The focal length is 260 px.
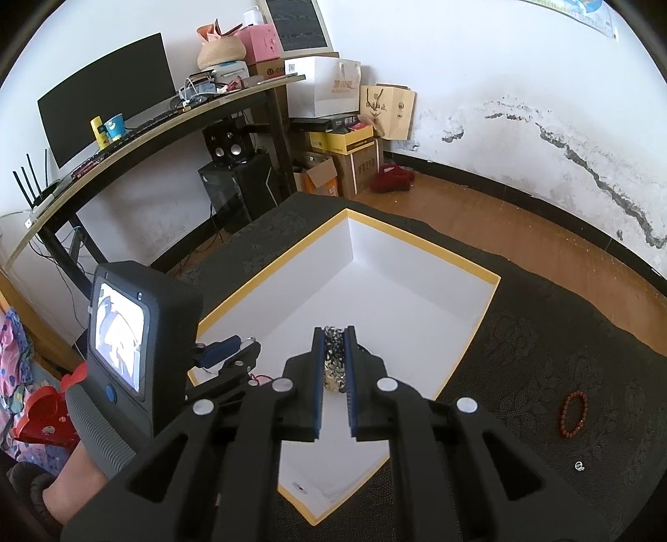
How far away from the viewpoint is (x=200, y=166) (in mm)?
1107

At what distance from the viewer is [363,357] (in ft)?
0.320

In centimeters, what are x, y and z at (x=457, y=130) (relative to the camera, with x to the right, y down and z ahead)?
(71.0, -82.2, 118.3)

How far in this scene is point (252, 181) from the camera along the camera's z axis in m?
1.020

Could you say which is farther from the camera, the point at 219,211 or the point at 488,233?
the point at 219,211

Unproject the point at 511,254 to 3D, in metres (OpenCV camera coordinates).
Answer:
(0.824, -0.086, 0.984)

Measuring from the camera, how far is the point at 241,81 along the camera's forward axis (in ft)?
2.529

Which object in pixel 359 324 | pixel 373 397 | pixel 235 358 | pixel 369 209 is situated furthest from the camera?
pixel 369 209

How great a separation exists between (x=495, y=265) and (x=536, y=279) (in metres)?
0.090

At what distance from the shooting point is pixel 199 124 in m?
0.599

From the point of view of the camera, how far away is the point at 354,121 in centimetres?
118.7

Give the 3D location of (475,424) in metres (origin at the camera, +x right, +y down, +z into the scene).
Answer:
(0.041, 0.044, 0.057)

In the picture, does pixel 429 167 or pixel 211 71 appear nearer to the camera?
pixel 211 71

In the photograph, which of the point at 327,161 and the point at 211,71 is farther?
the point at 327,161

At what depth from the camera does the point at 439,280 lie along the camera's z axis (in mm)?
322

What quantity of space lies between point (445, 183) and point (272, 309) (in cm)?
147.1

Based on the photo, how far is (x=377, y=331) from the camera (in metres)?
0.346

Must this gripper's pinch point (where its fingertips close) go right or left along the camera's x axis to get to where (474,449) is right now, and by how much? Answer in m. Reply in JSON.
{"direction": "right", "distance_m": 0.036}

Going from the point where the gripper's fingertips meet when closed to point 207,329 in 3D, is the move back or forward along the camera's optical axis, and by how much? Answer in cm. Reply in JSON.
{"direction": "forward", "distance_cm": 14.5}

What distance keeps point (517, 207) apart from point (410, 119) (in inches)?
32.61

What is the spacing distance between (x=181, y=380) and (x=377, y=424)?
92 mm

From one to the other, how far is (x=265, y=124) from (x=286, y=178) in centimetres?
25.2

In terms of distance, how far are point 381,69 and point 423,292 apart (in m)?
1.520

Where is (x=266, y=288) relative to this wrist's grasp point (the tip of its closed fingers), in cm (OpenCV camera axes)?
(-8.9, -1.7, 19.5)

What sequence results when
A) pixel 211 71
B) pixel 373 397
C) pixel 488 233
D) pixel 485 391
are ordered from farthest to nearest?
pixel 488 233
pixel 211 71
pixel 485 391
pixel 373 397

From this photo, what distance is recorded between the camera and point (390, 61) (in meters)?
1.105

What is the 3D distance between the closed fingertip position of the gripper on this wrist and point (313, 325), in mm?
243
